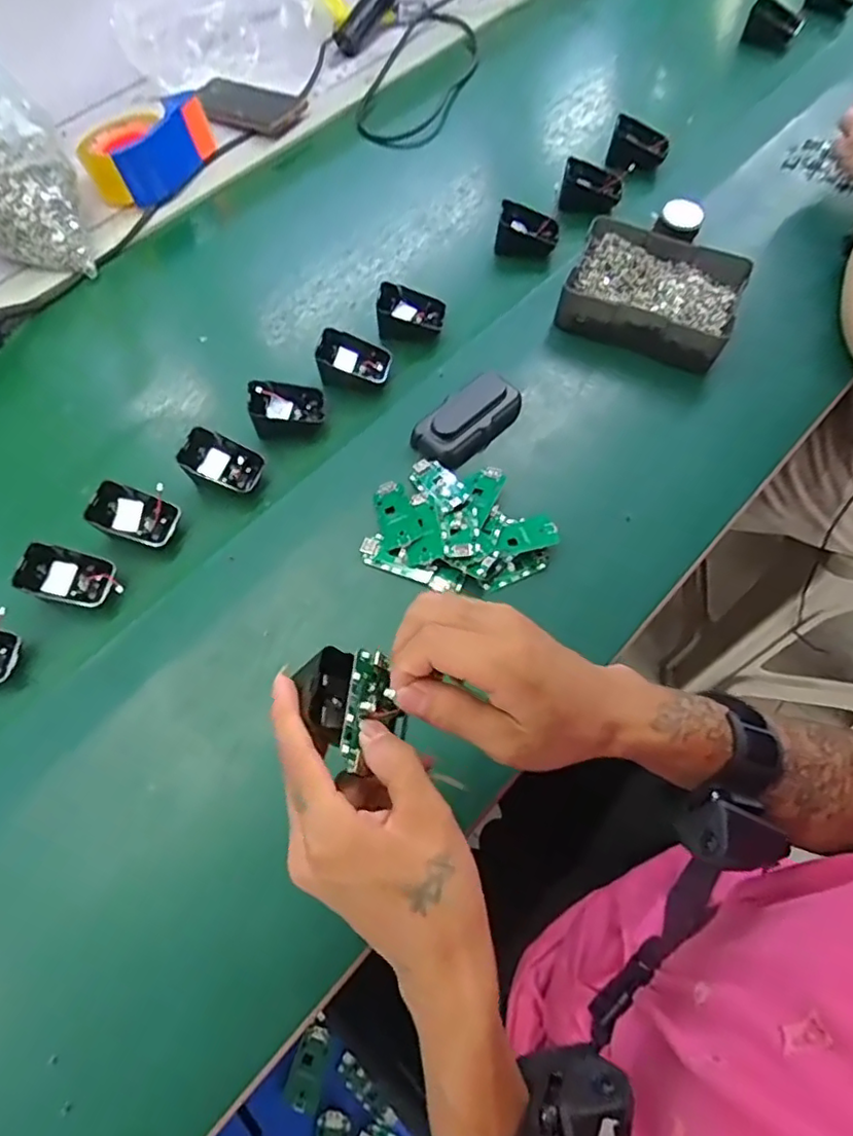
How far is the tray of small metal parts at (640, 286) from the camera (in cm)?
59.5
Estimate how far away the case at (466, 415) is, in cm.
54.9
